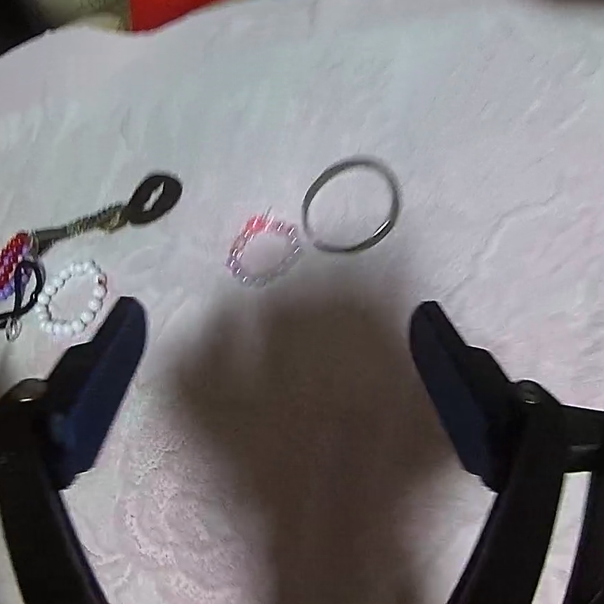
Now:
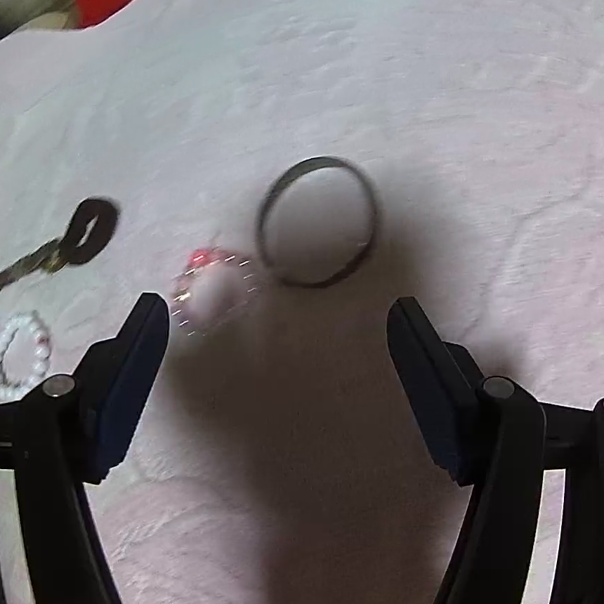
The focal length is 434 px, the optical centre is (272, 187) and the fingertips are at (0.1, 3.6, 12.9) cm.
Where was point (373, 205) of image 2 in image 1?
[396, 196]
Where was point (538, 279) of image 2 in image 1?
[512, 255]
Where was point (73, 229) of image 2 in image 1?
[137, 197]
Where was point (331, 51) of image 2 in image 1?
[371, 82]
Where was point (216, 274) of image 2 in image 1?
[268, 238]
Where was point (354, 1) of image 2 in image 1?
[392, 44]
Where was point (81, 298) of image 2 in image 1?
[143, 250]
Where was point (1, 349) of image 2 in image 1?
[50, 292]
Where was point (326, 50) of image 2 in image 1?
[367, 80]
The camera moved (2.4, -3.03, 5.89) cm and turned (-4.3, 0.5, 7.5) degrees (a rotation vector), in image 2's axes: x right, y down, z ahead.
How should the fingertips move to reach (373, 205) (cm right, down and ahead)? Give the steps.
In image 1: (396, 196)
Lens distortion: small
Corrected for the turn = (396, 196) rotated by (4.3, -0.5, -7.5) degrees = (390, 147)
Disparity in y = 147 - 205 = -58 px
Pixels from centre = 147 - 187 = -40 px
Depth = (focal length * move down - pixels from centre * move ahead) / disparity = (434 * (-3.03) - (-40) * 5.89) / (-58) = (-1315.02 - (-235.6)) / (-58) = -1079.42 / (-58) = 18.6 cm
Right of the camera = (x - centre x) * depth / focal length = (373 - 272) * 18.6 / 434 = 4.3 cm
Down from the camera = (y - centre y) * depth / focal length = (205 - 187) * 18.6 / 434 = 0.8 cm
From the fingertips = (right, down, depth) - fingertips = (4.3, 0.8, 18.6) - (0.1, 3.6, 12.9) = (4.2, -2.8, 5.7) cm
If I closed now, would that point be between the fingertips? no
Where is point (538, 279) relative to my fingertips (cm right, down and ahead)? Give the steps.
In image 1: (512, 255)
Lens distortion: too large to triangulate
Depth ≈ 13.5 cm
Right of the camera ≈ 9.8 cm
Down from the camera ≈ 3.4 cm
From the fingertips = (right, down, depth) - fingertips = (9.8, 3.4, 13.5) - (0.1, 3.6, 12.9) = (9.7, -0.2, 0.6) cm
If I closed now, would that point be between the fingertips? no
